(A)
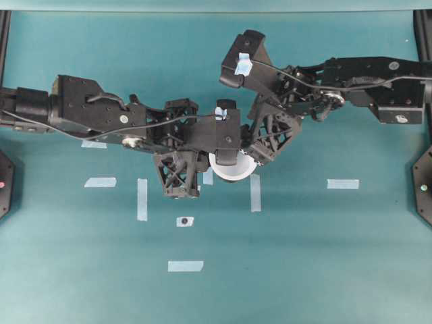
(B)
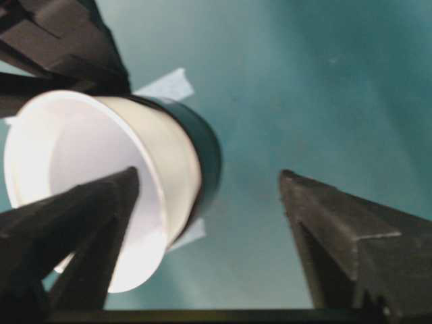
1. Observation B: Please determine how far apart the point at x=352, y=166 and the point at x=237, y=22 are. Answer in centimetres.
~11.7 cm
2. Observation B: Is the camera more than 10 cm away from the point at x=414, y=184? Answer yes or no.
Yes
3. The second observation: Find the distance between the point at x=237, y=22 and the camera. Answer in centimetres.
~27.9 cm
